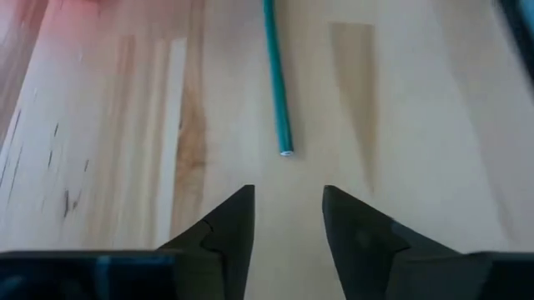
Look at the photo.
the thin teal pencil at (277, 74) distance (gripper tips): 8 centimetres
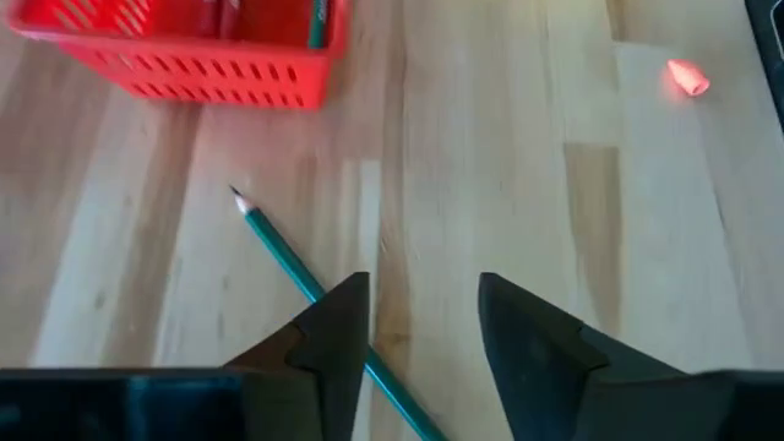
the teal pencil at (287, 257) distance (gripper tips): 8 centimetres
